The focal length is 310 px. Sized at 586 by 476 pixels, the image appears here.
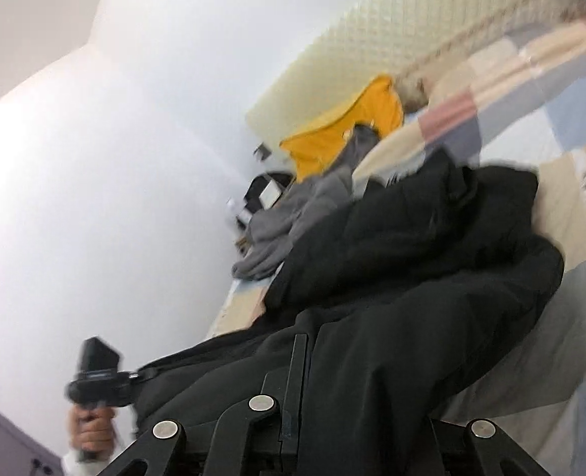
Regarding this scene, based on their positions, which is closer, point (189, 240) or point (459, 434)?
point (459, 434)

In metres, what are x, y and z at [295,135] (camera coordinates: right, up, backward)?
(0.004, 0.495, -1.433)

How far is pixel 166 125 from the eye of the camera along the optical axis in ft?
6.08

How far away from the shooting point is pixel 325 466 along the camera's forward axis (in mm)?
63

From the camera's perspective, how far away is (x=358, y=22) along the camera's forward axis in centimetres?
102.9

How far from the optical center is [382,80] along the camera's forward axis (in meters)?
1.06

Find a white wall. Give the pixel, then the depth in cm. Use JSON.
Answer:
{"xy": [68, 153], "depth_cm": 139.6}

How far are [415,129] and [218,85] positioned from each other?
1274 mm

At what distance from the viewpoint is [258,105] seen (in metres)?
1.52

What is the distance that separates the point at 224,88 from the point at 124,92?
0.77 m

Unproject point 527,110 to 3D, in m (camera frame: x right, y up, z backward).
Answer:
(0.490, 0.287, -0.480)

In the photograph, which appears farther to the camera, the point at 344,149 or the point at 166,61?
the point at 166,61

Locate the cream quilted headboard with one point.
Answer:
[447,1]

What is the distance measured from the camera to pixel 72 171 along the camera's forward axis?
1.39 metres

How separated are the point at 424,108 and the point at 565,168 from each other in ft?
2.93

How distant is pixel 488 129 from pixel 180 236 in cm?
158.5

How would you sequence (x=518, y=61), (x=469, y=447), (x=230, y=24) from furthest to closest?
(x=230, y=24) → (x=518, y=61) → (x=469, y=447)

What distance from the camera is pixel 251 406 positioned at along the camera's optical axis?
7.9cm

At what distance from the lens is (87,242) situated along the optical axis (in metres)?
1.35
